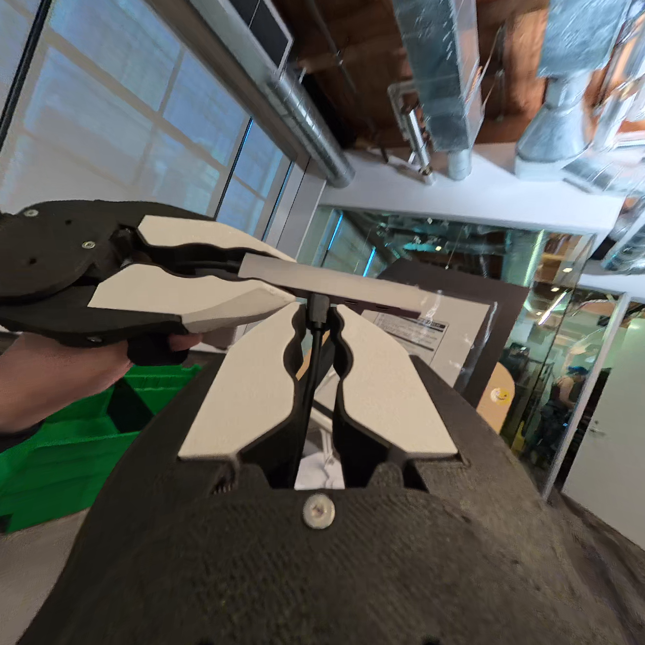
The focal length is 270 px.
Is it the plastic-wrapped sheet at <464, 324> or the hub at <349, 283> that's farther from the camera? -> the plastic-wrapped sheet
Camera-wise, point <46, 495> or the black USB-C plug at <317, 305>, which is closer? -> the black USB-C plug at <317, 305>
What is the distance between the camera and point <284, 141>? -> 3316 mm
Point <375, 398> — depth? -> 78 mm
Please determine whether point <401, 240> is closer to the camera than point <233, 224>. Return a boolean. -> false
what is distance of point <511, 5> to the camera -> 1620 mm
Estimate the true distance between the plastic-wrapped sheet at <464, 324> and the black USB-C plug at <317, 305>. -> 399 mm
